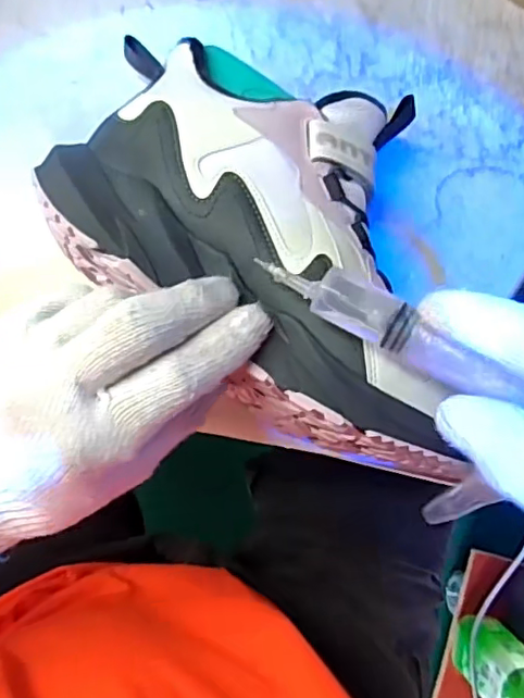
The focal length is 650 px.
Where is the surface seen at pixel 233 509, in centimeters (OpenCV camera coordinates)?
(-2.9, 15.9, 64.2)

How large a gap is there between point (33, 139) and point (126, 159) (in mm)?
95

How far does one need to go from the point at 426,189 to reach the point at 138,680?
32.8 cm

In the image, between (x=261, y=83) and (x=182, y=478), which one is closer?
(x=261, y=83)

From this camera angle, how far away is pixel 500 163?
38.6 centimetres

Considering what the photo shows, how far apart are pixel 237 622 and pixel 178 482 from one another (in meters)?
0.223

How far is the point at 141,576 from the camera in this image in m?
0.474

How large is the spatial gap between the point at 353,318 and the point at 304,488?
31.2 centimetres

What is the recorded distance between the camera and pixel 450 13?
0.378 m

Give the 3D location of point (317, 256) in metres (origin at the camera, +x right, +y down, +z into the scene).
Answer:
(0.025, -0.042, 0.294)

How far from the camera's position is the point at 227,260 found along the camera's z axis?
0.966 feet

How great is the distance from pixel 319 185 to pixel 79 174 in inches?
4.35

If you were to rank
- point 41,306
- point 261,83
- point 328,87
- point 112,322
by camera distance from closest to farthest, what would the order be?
1. point 112,322
2. point 41,306
3. point 261,83
4. point 328,87

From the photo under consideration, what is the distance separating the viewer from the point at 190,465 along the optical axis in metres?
0.633

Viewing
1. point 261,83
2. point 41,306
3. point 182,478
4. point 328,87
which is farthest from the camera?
point 182,478

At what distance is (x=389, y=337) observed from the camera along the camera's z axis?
25.5 centimetres

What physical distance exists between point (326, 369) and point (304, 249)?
0.055 metres

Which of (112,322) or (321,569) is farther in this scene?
(321,569)

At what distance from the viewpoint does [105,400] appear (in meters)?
0.254

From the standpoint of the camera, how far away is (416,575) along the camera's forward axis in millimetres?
525

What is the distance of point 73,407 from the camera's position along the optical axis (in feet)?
0.811

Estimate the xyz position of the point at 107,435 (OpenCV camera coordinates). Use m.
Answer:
(-0.060, 0.034, 0.249)

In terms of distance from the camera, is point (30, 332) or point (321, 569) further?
point (321, 569)
